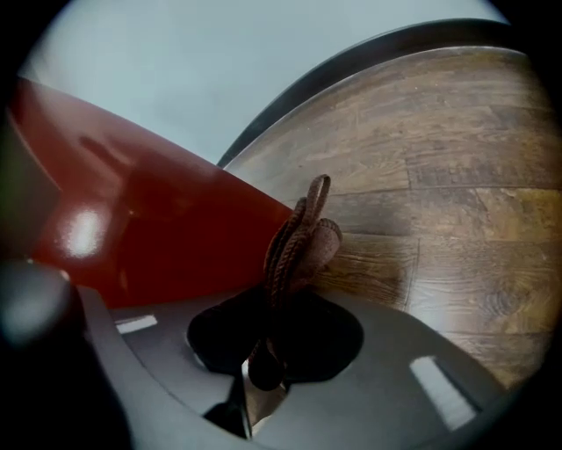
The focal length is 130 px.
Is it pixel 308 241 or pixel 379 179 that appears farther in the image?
pixel 379 179

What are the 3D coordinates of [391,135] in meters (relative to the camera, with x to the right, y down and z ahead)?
(0.163, -0.128, 0.143)

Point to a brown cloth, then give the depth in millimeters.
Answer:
(299,233), 93 millimeters

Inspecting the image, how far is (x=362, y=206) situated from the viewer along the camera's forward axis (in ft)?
0.501

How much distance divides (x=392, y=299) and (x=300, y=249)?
10.9 cm

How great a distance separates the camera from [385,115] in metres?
0.155

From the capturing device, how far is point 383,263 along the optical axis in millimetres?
115

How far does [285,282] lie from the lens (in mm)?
87

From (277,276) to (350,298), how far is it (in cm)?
10.0

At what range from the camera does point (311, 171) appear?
0.814 ft

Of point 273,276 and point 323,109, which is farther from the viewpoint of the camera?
point 323,109

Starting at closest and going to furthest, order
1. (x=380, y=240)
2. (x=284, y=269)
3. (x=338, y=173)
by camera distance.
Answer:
(x=284, y=269) → (x=380, y=240) → (x=338, y=173)

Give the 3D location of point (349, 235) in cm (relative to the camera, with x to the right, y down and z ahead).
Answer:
(8.3, 1.7, 15.4)

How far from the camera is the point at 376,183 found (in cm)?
14.7

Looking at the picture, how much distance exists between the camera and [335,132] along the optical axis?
23.2 cm

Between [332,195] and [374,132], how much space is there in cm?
13.2

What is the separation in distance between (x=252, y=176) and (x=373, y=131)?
0.409m

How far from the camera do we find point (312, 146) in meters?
0.274

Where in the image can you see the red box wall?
(132, 221)
